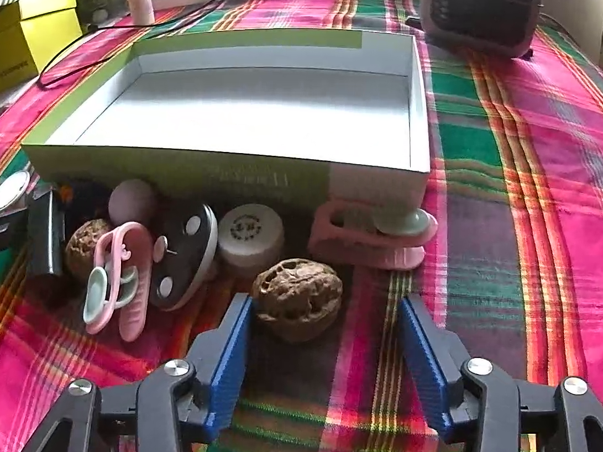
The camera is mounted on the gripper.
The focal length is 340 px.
Input: Do you know how wide the walnut at (x=297, y=298) is?
Output: It measures about 1.2 inches.
Input: What's the z-distance of the walnut at (x=297, y=298) from the camera?
Output: Close to 4.2 inches.
